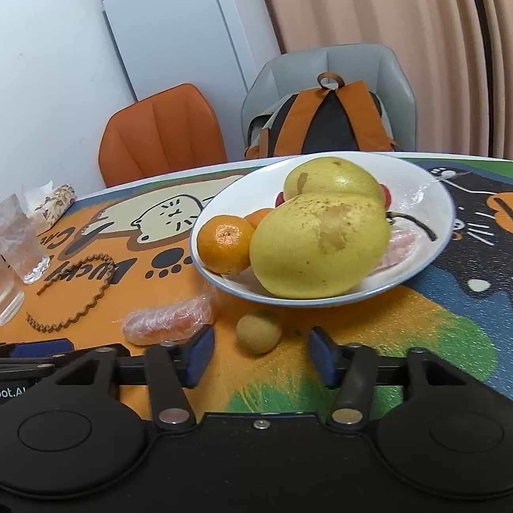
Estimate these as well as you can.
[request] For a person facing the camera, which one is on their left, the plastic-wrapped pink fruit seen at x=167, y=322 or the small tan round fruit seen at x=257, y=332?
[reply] the small tan round fruit
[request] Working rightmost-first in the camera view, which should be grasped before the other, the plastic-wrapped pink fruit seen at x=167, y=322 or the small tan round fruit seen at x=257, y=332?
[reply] the small tan round fruit
